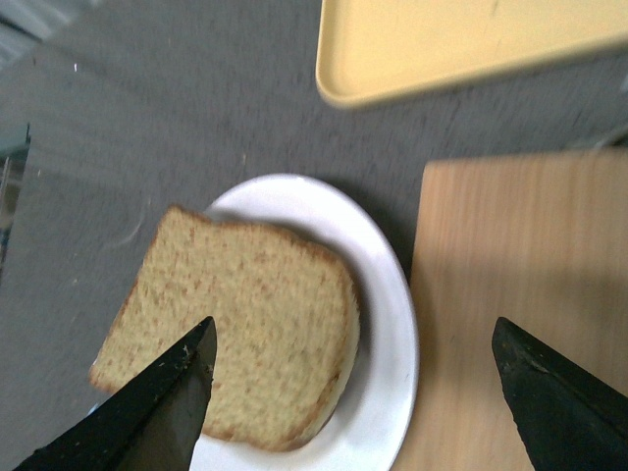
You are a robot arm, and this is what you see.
Left or right of the gripper: the plate at pixel (363, 436)?
Answer: right
How much further along its pointing direction must the tool tip go to reach the level of the plate at pixel (363, 436) (millimetres)?
Answer: 35
wrist view, fingers at the plate at pixel (363, 436), up or down?
Answer: down
